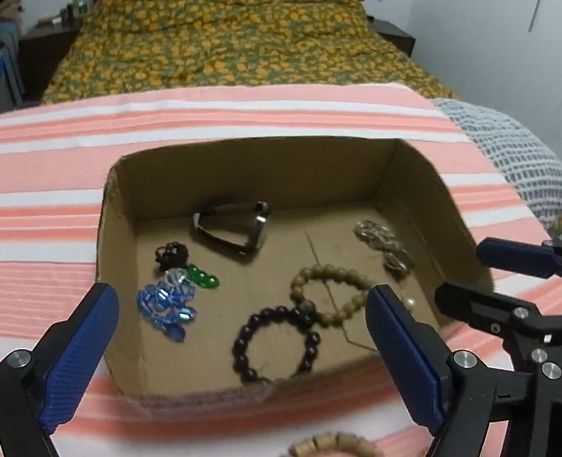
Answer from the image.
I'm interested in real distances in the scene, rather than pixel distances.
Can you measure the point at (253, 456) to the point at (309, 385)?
about 7.0 cm
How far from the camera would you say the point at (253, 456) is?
about 21.1 cm
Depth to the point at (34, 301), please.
about 24.6 cm
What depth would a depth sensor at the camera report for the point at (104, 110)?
about 45.2 cm
